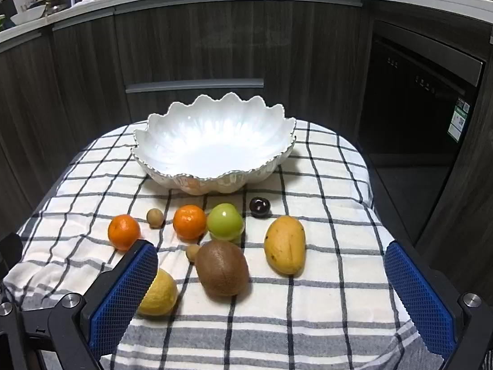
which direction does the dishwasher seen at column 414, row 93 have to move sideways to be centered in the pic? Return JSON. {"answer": "left"}
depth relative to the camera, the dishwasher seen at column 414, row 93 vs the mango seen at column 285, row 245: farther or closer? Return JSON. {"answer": "farther"}
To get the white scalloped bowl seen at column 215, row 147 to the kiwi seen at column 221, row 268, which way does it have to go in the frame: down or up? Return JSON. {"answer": "down"}
